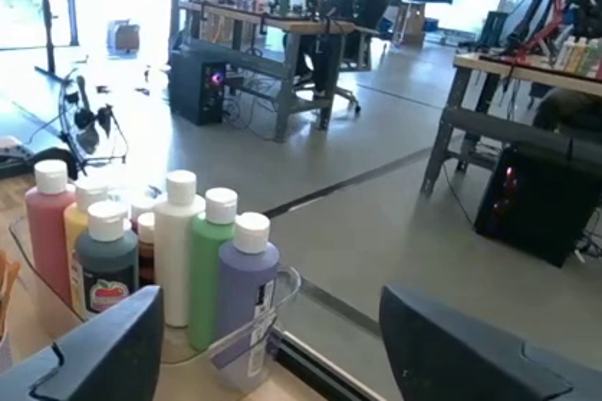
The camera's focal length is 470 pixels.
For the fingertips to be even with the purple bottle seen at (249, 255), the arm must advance 24.0 cm.
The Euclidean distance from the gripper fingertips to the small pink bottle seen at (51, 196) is 36.3 cm.
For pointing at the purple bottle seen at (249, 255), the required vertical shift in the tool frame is down.
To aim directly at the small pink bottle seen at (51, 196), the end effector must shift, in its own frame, down.
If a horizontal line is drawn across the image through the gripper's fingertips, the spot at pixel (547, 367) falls below it.
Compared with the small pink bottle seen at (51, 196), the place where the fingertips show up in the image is lower.
